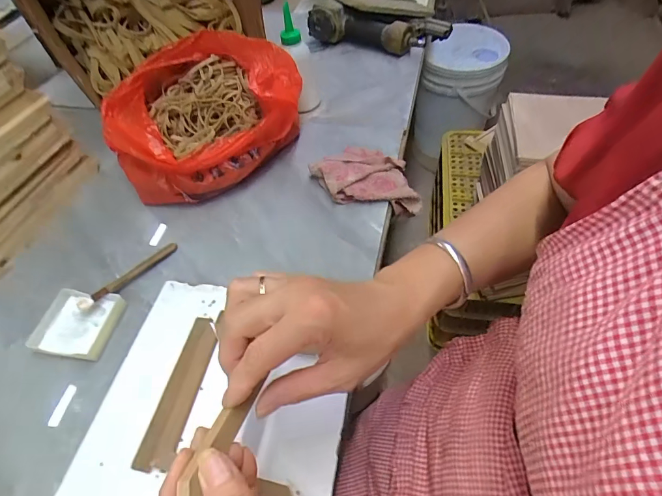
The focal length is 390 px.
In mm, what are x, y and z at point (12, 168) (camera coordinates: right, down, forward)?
(-385, -96, 469)

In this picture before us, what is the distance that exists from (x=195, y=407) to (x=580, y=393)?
1.022 feet

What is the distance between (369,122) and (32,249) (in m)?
0.50

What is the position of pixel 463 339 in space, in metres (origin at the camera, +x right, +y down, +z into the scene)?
(0.140, 0.097, 0.410)

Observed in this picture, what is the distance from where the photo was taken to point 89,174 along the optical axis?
56.0 cm

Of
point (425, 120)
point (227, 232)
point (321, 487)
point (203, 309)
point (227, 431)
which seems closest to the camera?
point (227, 431)

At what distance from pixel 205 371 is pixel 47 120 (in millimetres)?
385

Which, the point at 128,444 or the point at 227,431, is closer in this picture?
the point at 227,431

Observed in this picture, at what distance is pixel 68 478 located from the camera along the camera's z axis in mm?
336

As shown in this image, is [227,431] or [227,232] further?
[227,232]

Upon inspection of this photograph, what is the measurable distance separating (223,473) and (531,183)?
320 mm

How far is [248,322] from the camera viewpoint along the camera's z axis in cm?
24.5

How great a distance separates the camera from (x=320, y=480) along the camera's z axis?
1.037 feet

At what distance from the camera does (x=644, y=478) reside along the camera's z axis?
13.3 cm

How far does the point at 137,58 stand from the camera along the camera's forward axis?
567mm

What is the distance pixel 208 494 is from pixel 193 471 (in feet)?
0.05

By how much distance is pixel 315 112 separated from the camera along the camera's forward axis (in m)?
0.62

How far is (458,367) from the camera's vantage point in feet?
1.29

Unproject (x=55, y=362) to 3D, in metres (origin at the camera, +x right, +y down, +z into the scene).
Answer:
(-0.286, 0.119, 0.401)

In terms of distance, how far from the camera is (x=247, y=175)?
1.672ft

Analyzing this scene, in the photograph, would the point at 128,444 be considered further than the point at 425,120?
No

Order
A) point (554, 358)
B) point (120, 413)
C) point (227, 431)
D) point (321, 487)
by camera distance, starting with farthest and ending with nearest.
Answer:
point (120, 413) > point (321, 487) > point (227, 431) > point (554, 358)

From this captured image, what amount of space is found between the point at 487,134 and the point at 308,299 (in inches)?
40.01
